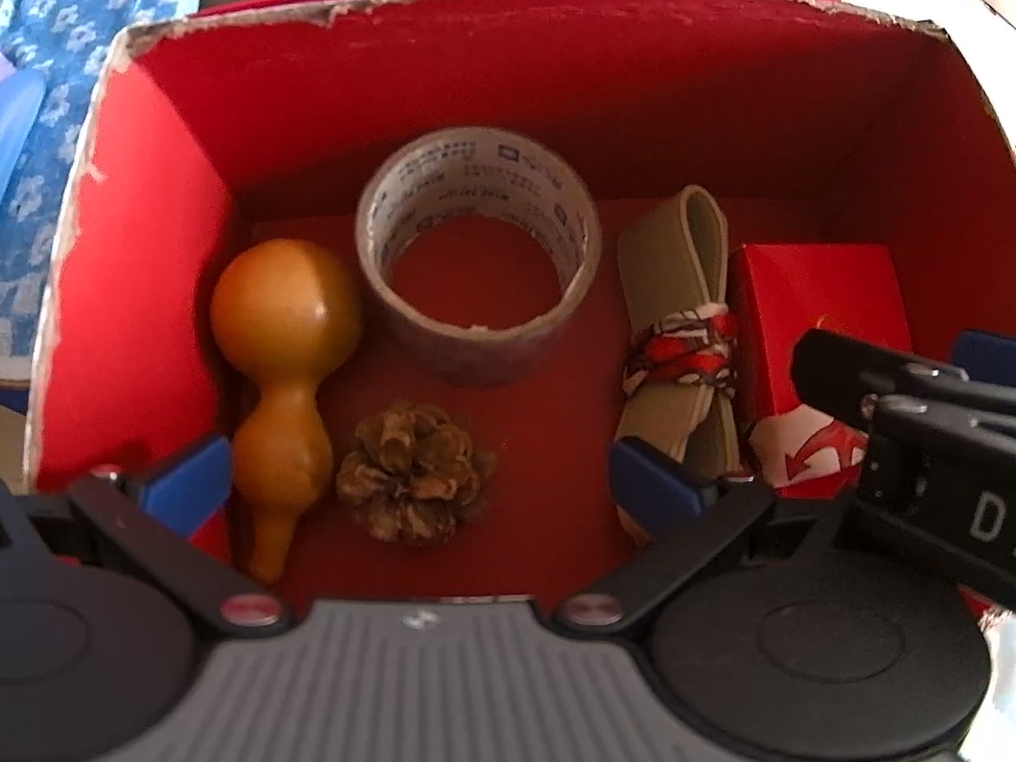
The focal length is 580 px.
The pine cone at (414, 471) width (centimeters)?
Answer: 4.8 centimeters.
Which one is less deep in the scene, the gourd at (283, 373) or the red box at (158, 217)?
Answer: The red box.
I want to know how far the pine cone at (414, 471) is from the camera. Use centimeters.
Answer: 18.1 centimeters.
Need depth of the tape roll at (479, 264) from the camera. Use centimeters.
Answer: 24.6 centimeters.
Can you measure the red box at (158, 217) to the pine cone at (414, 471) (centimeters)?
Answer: 11.5 centimeters.
